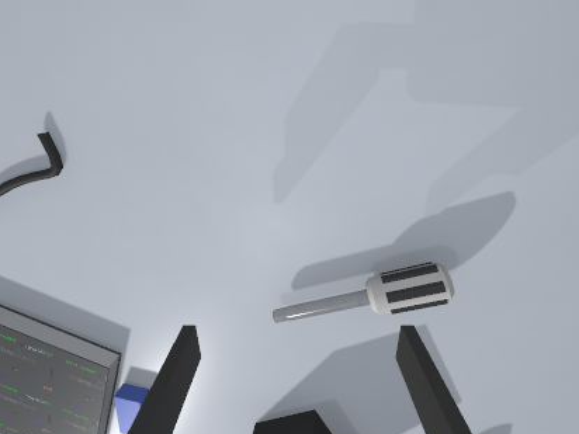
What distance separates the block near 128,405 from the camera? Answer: 247 mm
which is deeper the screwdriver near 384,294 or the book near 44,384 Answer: The book
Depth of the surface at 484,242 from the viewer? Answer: 163 mm
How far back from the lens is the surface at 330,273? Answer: 185 mm
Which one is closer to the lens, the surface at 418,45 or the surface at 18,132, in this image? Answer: The surface at 418,45
